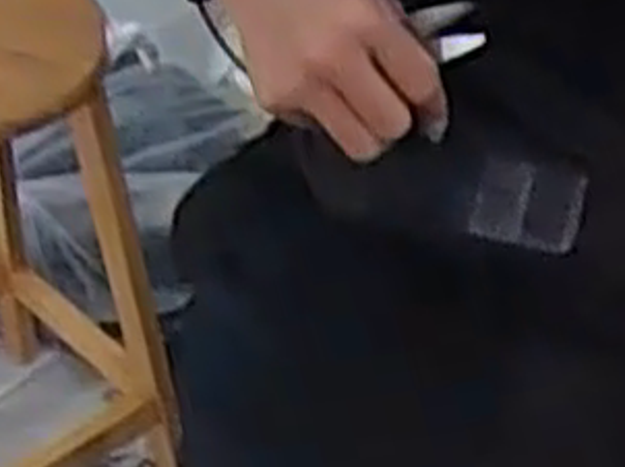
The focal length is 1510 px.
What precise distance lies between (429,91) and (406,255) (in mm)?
111

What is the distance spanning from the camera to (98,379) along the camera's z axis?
5.519 feet

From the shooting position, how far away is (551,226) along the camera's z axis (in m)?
0.832

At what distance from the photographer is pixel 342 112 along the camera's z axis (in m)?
0.778

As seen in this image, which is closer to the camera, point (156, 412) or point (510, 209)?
point (510, 209)

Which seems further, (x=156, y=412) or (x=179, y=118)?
(x=179, y=118)

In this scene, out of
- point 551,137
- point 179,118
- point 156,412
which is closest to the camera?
point 551,137

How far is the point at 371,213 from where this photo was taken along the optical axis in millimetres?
860

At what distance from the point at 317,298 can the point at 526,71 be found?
18.2 cm

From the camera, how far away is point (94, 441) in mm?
1574

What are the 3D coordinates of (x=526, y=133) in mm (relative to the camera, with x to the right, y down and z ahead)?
(118, -55, 828)

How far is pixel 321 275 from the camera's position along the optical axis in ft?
2.891

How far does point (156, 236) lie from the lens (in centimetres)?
166.8

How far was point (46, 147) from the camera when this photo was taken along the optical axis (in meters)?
1.649

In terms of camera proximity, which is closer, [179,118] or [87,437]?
[87,437]

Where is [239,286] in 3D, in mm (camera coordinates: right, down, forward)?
(-41, 30, 855)

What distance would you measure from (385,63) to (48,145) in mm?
926

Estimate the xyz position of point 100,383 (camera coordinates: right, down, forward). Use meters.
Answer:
(-0.232, 0.164, 1.674)

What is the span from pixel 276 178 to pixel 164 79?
1.065m

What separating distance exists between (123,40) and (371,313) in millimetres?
1165

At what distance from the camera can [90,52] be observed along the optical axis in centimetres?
123.5

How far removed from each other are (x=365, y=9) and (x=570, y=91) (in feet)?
0.407

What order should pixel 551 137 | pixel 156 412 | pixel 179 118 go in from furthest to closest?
1. pixel 179 118
2. pixel 156 412
3. pixel 551 137
